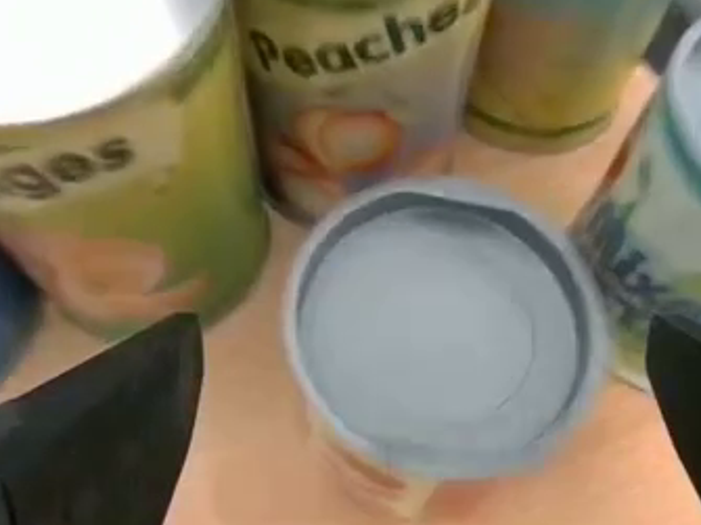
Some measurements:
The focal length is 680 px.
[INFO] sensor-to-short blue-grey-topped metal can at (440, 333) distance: 13.6 centimeters
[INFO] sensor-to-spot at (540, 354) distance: 13.4 centimeters
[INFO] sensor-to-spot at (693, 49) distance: 12.9 centimeters
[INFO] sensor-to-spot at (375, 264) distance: 14.2 centimeters
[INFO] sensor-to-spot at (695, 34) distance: 13.0 centimeters
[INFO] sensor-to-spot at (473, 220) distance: 14.8 centimeters
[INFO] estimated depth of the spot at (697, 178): 12.1 centimeters
